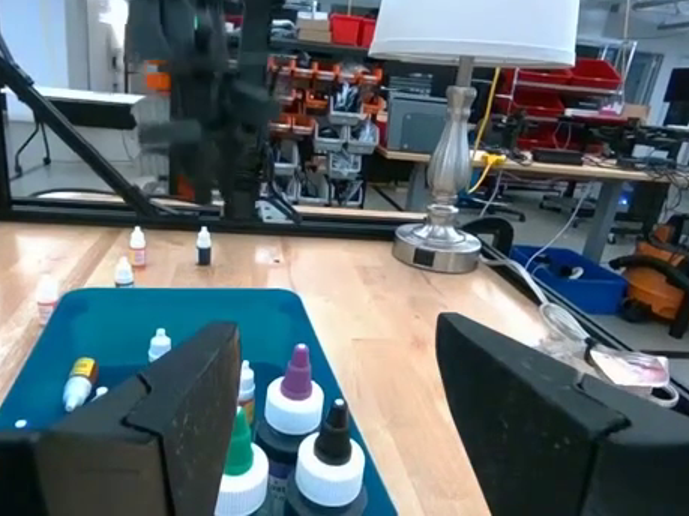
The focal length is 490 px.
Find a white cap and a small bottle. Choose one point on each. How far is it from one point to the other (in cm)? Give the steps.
White cap: at (329, 483), depth ≈ 18.8 cm
Small bottle: at (83, 378), depth ≈ 35.4 cm
Gap across the image ≈ 16.7 cm
Depth gap = 35.4 − 18.8 = 16.6 cm
Distance = √(gap across the image² + depth gap²) = √(16.7² + 16.6²) = 23.5 cm
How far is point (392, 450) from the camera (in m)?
0.340
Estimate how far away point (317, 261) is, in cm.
67.7
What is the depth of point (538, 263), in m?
2.628
